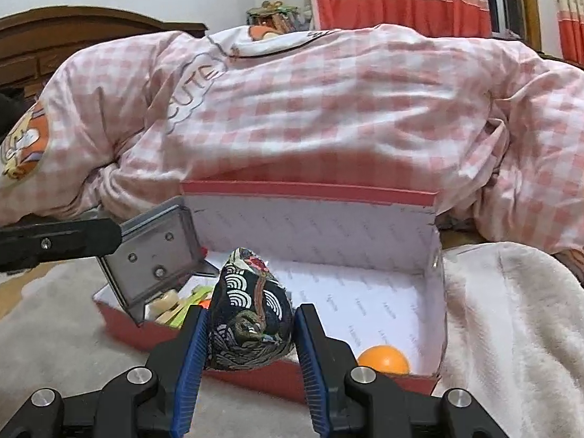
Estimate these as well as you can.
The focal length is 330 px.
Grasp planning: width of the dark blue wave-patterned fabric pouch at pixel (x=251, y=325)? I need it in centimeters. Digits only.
3.0
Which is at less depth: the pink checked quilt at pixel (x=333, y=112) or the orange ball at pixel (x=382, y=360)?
orange ball
